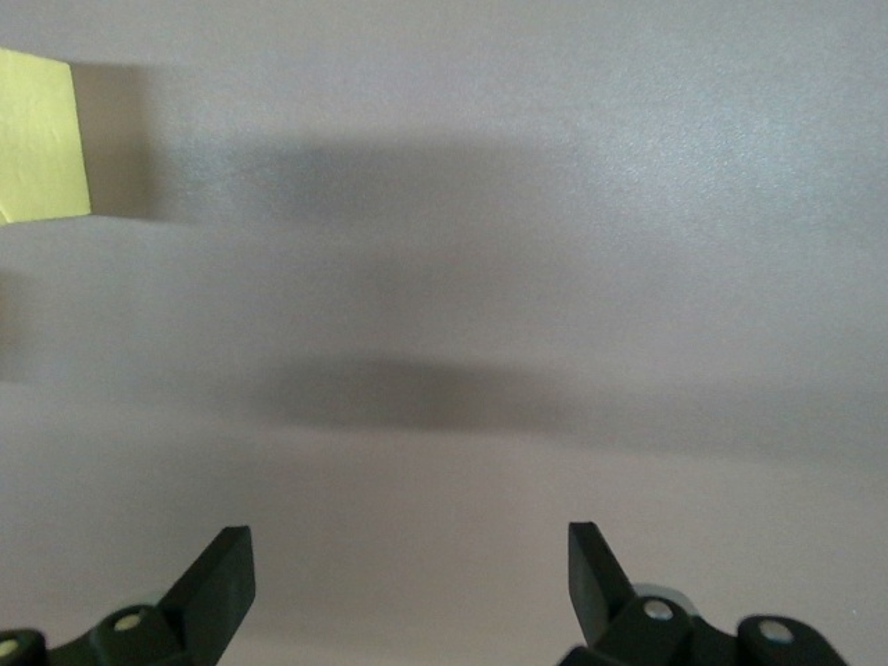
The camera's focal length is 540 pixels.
[request] What lateral offset separates the yellow block located at (x=42, y=151) from the gripper's fingertips?
[reply] 154 mm to the left.
[request] What up/down adjustment of the end effector, in its own frame, centers it on the yellow block located at (x=42, y=151)?
[reply] 128 mm up.
[request] Tool tip moves 110 mm along its heading. Still short of the yellow block located at (x=42, y=151) afterwards? (Y/N)
[reply] N.
